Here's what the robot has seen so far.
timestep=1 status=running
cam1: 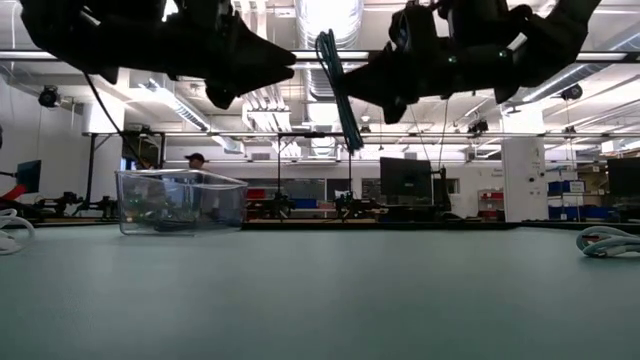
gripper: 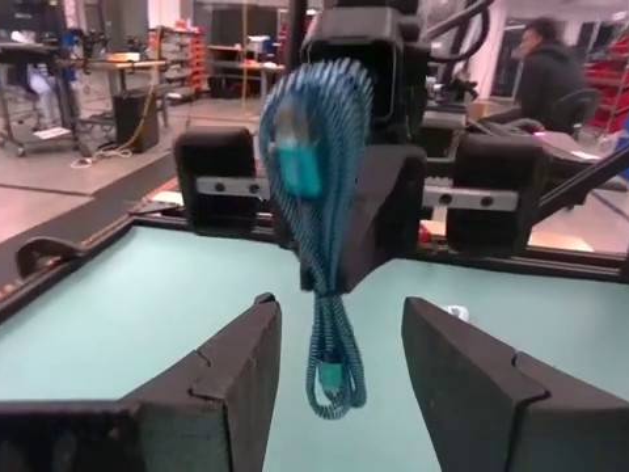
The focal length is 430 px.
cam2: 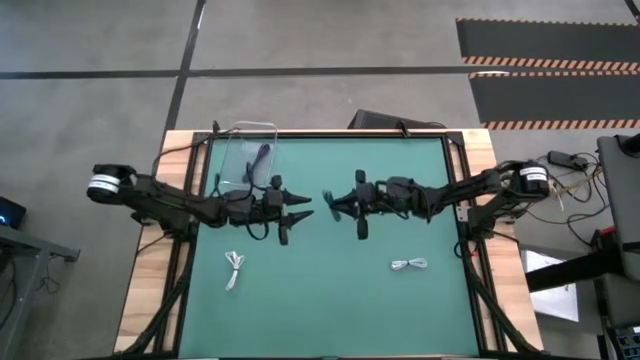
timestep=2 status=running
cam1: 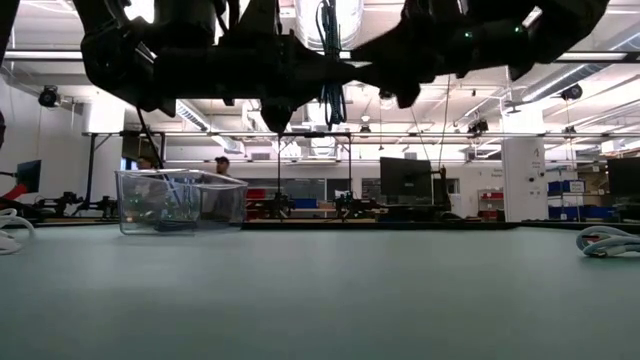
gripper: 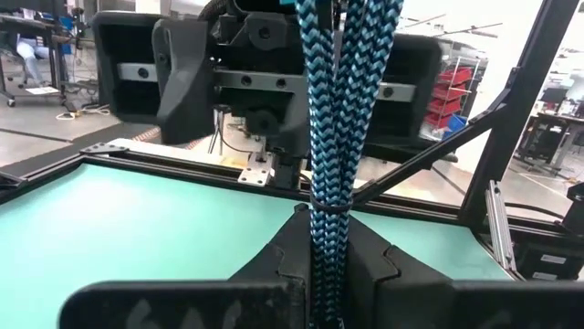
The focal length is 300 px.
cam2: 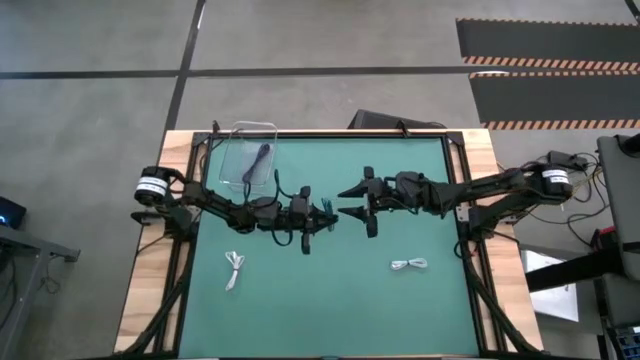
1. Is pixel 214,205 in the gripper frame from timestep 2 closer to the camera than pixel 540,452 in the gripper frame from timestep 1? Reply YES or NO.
NO
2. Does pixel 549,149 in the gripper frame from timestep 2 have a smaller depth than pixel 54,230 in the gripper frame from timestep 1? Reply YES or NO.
NO
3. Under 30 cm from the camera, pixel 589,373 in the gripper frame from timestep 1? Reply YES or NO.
NO
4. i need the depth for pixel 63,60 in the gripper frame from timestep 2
~354 cm
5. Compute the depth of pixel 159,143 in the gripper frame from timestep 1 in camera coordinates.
~444 cm
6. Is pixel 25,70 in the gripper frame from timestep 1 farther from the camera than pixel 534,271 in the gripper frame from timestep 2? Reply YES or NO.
YES
